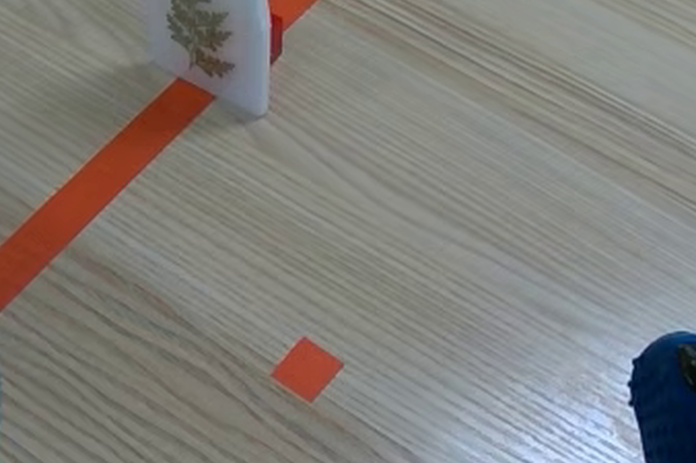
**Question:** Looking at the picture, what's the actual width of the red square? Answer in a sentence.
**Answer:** The width of the red square is 2.0cm.

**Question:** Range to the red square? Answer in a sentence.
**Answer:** The distance from the camera to the red square is 30.3cm.

